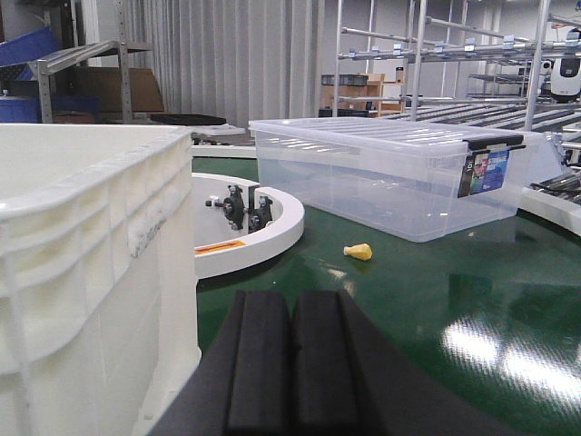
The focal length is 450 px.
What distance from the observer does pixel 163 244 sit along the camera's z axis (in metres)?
0.357

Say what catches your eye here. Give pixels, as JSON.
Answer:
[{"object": "clear plastic tub", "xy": [390, 181]}]

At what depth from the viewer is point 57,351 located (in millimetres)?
180

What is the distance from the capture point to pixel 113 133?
1.272ft

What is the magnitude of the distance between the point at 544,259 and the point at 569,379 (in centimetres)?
33.2

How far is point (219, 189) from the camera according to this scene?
1081 millimetres

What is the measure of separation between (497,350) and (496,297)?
0.127 metres

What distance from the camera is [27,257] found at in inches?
6.35

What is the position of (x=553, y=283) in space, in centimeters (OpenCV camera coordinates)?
(36.3, 11.1, 62.7)

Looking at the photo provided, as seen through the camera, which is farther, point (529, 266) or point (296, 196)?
point (296, 196)

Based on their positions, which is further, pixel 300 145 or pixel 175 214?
pixel 300 145

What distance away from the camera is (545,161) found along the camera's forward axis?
145.2cm

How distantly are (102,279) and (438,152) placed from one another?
61.3 cm

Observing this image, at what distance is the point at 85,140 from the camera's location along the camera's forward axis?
1.266 feet

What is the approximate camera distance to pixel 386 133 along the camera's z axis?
3.457 feet

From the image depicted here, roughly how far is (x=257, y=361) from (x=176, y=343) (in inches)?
12.95

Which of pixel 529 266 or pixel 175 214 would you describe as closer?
pixel 175 214

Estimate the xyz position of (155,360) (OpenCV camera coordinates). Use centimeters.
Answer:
(-10.7, 12.5, 36.1)
